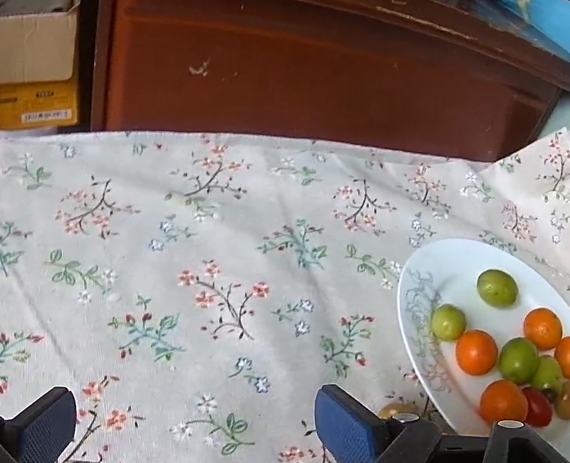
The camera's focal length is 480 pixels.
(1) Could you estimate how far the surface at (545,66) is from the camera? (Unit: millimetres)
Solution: about 400 millimetres
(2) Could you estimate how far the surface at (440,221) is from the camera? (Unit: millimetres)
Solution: about 406 millimetres
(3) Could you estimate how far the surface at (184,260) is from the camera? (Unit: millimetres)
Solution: about 298 millimetres
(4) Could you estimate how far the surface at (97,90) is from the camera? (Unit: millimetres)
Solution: about 332 millimetres
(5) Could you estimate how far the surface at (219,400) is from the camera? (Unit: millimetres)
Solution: about 238 millimetres
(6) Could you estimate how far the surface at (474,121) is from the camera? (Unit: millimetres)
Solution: about 453 millimetres
